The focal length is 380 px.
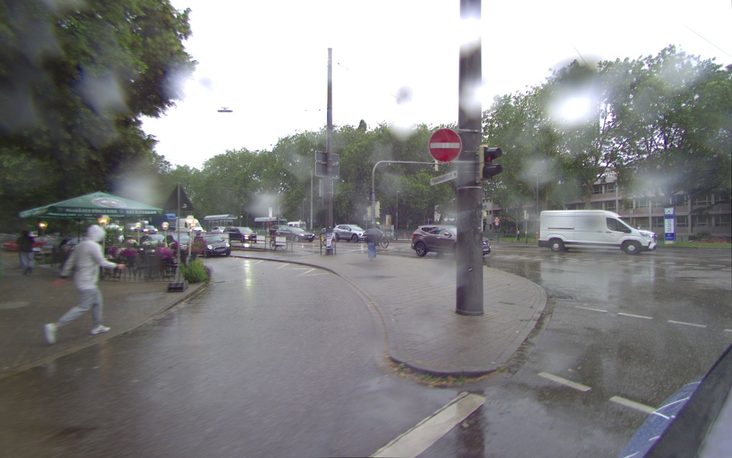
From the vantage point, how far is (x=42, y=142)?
10.2 metres

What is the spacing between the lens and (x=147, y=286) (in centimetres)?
1130

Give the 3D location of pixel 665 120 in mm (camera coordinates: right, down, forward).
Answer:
(35842, -11756, 44614)

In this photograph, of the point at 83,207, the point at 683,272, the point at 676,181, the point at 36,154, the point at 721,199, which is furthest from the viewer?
the point at 721,199

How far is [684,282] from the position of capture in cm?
1017

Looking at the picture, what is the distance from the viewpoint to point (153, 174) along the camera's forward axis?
61.4 metres

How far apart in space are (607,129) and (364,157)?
36595 millimetres

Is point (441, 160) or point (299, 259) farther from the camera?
point (299, 259)

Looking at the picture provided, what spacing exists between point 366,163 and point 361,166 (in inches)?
45.4

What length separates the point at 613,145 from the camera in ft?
136

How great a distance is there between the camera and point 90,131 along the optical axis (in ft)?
31.6

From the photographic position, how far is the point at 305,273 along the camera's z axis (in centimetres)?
1429

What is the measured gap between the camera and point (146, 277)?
500 inches

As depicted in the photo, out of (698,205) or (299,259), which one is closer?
(299,259)

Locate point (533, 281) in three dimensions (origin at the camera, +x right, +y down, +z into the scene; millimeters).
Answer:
(4606, 1466, 10137)

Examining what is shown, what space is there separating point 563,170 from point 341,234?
27896 mm

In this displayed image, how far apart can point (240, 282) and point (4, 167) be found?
28.6 m

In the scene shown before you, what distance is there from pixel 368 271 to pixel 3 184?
33.4 meters

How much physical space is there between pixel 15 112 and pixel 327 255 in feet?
47.9

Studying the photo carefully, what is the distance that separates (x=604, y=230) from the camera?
833 inches

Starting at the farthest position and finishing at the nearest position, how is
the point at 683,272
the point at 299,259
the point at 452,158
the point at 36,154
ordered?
the point at 299,259
the point at 683,272
the point at 36,154
the point at 452,158

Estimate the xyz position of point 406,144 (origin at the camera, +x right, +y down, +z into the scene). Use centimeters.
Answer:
(81, -137, 669)

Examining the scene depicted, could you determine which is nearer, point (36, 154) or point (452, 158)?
point (452, 158)
